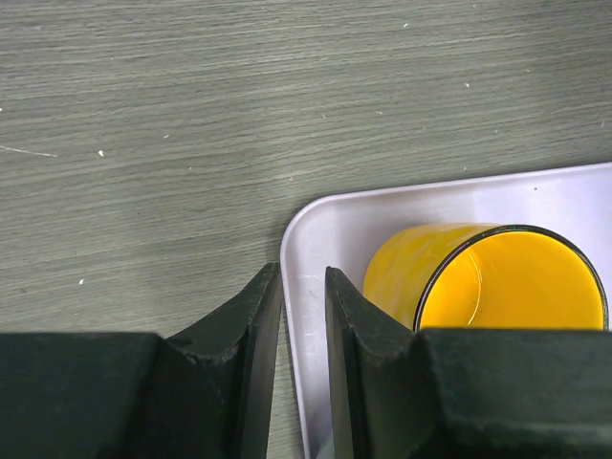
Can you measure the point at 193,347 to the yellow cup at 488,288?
9 inches.

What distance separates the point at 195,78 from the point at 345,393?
8 inches.

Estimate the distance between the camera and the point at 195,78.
8 inches.

